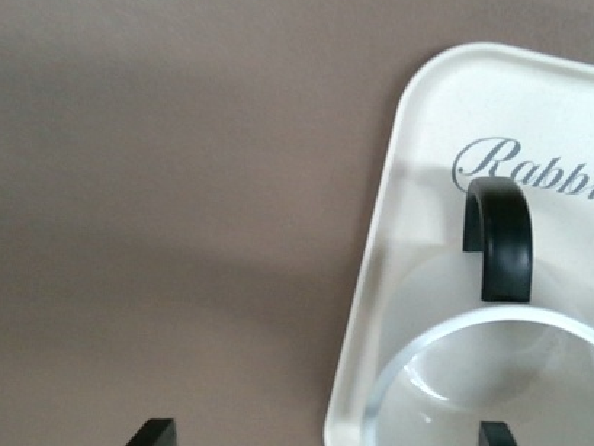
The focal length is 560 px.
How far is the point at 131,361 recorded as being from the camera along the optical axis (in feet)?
0.97

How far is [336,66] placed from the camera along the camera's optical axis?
0.796ft

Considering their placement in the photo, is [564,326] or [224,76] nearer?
[564,326]

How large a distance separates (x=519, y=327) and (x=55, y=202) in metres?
0.23

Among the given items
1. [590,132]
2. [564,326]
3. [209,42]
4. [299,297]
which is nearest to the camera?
[564,326]

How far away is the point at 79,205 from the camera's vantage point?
0.28 m

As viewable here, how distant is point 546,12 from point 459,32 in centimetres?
3.6

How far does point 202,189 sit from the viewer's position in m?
0.27

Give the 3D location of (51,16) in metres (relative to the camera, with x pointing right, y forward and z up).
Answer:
(-0.106, 0.260, 0.089)

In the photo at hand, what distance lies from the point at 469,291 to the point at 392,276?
68 mm

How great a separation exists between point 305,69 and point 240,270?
0.322 ft

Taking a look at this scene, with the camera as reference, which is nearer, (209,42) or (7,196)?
(209,42)

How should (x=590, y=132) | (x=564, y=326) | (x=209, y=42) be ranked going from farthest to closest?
(x=209, y=42) > (x=590, y=132) > (x=564, y=326)

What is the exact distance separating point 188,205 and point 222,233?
20mm

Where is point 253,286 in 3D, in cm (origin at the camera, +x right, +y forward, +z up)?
(-2.0, 27.4, -3.1)

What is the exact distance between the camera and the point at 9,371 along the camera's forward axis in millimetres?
310

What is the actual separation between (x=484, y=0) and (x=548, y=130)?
59 millimetres

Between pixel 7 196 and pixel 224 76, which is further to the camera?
pixel 7 196

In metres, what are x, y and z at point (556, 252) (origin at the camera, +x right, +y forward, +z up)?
(0.116, 0.240, -0.013)

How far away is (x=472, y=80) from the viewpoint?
229 mm

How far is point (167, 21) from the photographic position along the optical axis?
0.824ft

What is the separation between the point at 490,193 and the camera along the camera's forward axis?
0.18 metres

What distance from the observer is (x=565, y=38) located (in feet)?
0.73
